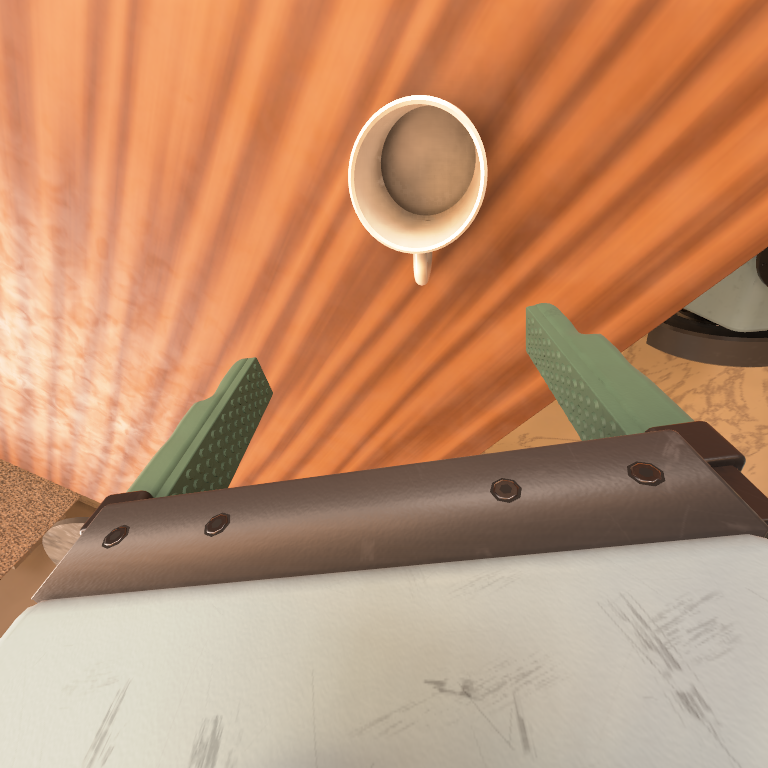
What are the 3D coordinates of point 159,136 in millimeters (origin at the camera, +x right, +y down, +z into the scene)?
(-204, -225, 329)

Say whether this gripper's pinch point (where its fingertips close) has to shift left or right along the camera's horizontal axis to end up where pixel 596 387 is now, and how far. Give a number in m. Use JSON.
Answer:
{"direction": "right", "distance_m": 0.052}

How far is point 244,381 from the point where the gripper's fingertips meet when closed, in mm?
59

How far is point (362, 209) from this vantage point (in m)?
0.254

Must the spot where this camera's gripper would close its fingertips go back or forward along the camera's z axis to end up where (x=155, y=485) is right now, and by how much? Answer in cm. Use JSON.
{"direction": "back", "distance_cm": 5.6}

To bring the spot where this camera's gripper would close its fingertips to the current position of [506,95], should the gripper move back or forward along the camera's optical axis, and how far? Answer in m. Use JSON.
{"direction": "forward", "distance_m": 0.116}

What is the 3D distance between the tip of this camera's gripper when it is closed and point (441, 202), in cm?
22.3

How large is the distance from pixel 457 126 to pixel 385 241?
11.4 cm

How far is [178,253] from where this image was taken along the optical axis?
39.9 centimetres

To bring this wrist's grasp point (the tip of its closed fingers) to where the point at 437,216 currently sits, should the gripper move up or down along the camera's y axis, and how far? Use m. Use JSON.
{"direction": "up", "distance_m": 0.132}

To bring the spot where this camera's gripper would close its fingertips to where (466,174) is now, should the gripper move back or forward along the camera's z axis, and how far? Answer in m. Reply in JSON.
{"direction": "forward", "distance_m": 0.146}

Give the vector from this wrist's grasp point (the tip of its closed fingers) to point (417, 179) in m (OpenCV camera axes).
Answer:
(0.026, -0.161, 0.155)

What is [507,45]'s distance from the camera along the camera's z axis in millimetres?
252

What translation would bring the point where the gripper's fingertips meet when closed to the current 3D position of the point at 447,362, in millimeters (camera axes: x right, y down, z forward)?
(72, -12, 270)

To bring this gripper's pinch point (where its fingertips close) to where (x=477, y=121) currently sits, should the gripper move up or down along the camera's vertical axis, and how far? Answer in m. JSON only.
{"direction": "up", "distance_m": 0.191}

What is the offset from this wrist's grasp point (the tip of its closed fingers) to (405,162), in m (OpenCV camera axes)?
(0.016, -0.172, 0.149)

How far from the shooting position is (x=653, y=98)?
0.255m

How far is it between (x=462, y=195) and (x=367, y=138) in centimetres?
10.8

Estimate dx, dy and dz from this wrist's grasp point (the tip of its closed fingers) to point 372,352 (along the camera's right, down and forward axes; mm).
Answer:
(-16, -25, 281)

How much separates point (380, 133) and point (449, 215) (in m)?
0.079
